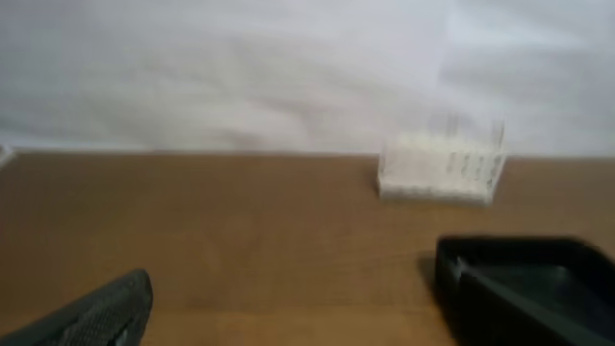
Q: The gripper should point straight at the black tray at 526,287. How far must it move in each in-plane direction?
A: right 241 mm, down 187 mm
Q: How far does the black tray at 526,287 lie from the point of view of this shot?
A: 337 mm
